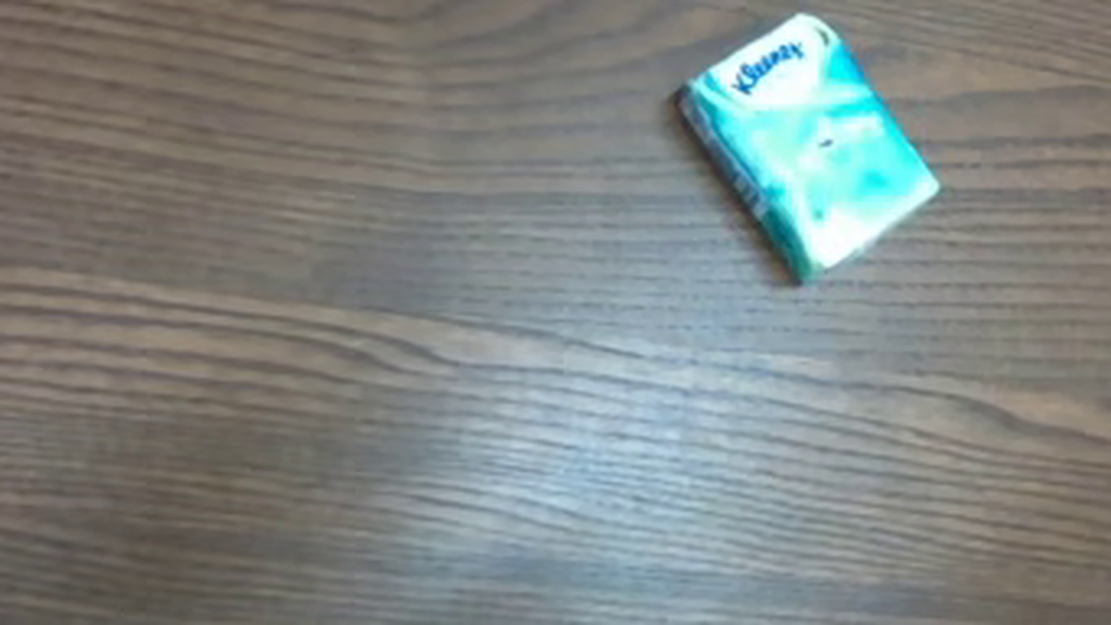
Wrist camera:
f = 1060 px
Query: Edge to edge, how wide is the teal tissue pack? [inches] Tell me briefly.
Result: Width-wise, the teal tissue pack comes in at 2 in.
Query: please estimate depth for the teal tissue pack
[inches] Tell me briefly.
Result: In this image, the depth of the teal tissue pack is roughly 13 in.
